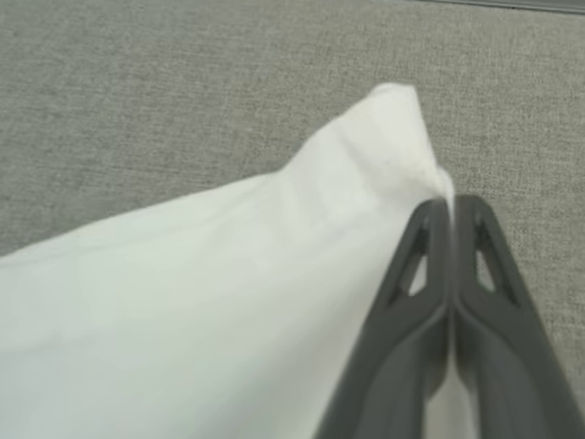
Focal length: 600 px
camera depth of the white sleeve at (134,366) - 6 inches
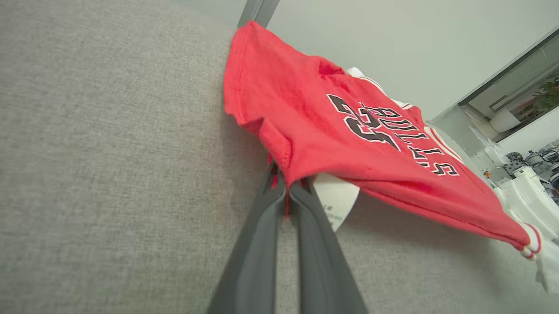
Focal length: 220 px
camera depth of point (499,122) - 151 inches
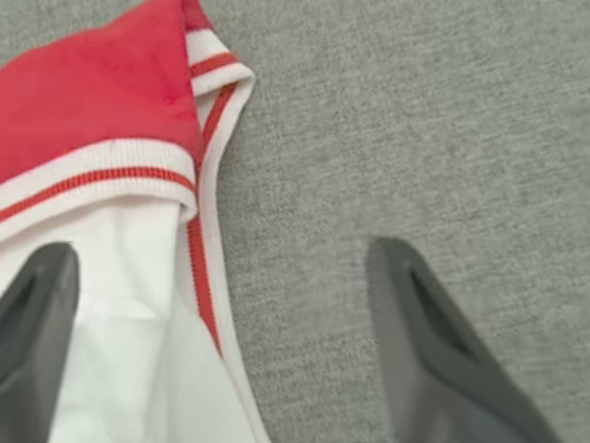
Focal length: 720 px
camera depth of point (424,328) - 4 inches
